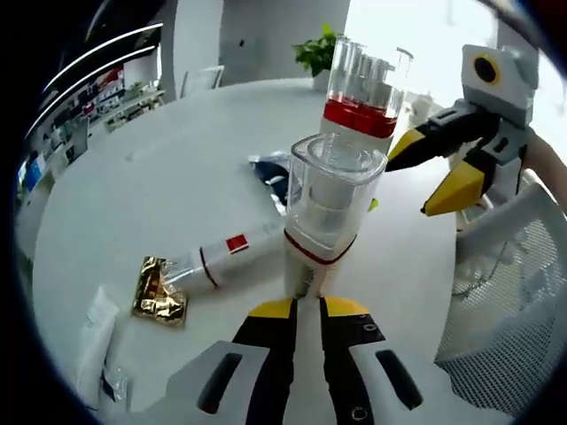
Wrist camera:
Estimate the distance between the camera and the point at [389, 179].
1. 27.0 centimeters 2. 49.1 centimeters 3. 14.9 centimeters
1
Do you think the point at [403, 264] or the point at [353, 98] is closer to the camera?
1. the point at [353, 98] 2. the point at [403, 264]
1
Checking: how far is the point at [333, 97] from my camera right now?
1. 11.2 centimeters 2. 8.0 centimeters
2
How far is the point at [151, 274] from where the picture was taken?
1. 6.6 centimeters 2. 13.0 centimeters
2
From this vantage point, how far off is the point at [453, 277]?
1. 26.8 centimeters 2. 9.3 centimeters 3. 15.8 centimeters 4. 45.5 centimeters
3
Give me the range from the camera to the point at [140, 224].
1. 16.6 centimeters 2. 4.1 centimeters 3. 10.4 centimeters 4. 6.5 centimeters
1
